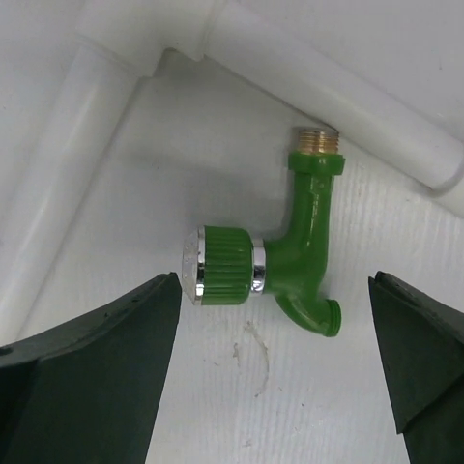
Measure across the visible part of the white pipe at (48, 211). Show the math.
True size ≈ 3.0 cm
Edges: (16, 197), (70, 221)
Size in pixels = sqrt((70 - 16)^2 + (221 - 197)^2) = 59 px
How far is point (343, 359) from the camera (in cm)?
21.7
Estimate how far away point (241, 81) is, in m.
0.180
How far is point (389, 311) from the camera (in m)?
0.125
